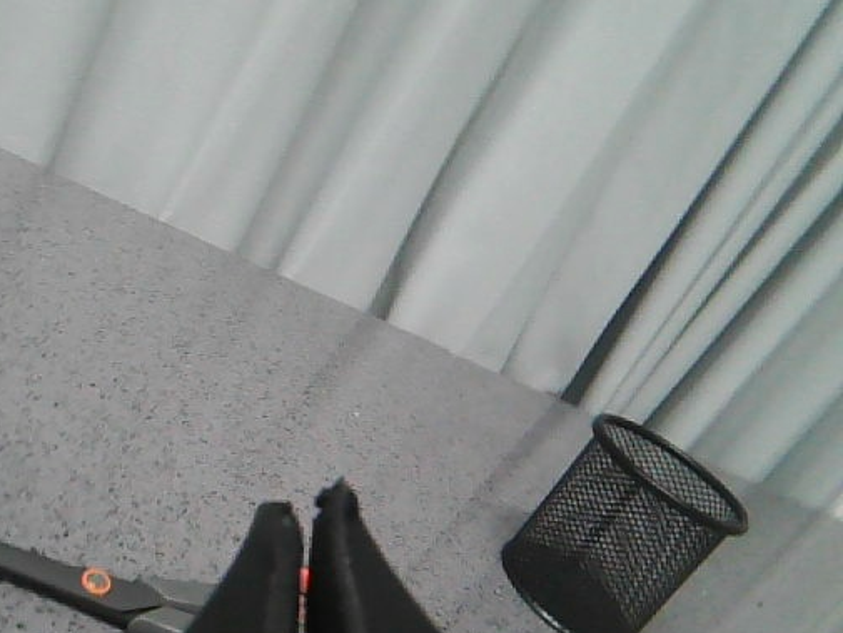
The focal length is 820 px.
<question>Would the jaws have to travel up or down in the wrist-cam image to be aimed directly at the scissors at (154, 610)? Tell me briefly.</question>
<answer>Down, in the image.</answer>
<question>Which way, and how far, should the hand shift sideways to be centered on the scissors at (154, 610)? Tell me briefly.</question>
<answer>Just about 5.3 centimetres to the left.</answer>
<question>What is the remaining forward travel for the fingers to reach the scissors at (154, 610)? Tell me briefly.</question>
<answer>About 14.3 centimetres.</answer>
